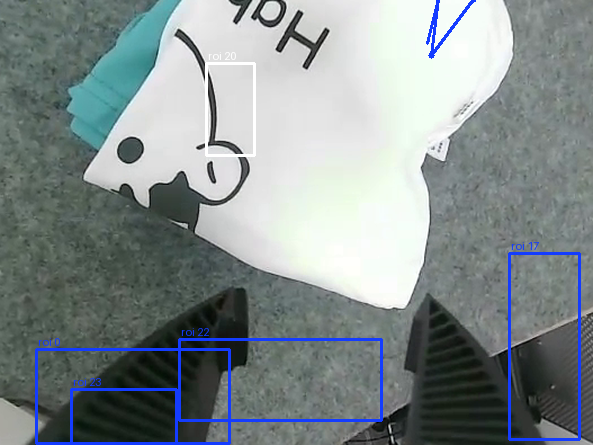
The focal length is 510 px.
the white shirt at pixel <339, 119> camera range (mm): 219
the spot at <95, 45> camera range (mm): 250
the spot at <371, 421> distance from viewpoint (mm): 299
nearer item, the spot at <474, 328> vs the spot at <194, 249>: spot at <194, 249>
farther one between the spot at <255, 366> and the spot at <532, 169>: spot at <532, 169>
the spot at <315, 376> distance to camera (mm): 289
